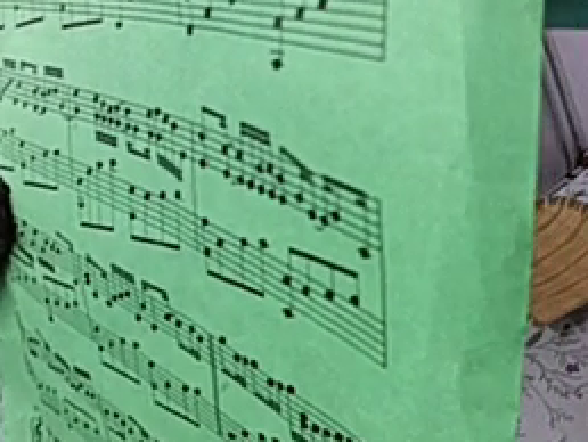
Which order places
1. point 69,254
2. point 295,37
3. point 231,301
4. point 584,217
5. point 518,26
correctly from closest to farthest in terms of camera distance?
point 518,26
point 295,37
point 231,301
point 69,254
point 584,217

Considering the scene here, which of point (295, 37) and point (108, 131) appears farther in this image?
point (108, 131)

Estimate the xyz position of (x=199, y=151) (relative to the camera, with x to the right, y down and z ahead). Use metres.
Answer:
(-0.016, -0.012, 0.130)

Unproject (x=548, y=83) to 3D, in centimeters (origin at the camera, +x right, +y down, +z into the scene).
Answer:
(34.4, -18.7, 100.4)

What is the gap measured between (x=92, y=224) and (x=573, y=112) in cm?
96.9

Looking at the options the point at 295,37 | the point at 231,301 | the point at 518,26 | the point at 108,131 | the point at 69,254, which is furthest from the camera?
the point at 69,254

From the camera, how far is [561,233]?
2.783ft

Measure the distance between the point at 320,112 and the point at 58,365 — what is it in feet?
0.462

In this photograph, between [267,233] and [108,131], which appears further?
[108,131]

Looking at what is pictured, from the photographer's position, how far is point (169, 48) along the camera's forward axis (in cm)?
13.1

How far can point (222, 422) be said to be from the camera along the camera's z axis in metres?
0.146

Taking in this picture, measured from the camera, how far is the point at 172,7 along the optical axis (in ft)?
0.418

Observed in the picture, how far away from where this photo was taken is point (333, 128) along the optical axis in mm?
101

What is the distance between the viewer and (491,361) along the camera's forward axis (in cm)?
9.0

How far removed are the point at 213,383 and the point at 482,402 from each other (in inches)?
2.61

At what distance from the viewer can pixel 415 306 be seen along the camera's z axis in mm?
97

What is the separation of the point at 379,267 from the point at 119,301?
8.6 centimetres

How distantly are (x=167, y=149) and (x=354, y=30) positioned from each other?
0.180 ft

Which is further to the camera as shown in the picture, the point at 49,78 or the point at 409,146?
the point at 49,78

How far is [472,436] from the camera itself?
94mm

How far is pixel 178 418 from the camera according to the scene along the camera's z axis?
6.34 inches

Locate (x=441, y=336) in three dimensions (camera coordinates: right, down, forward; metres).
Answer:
(0.018, 0.014, 0.094)

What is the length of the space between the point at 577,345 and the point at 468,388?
2.202 ft
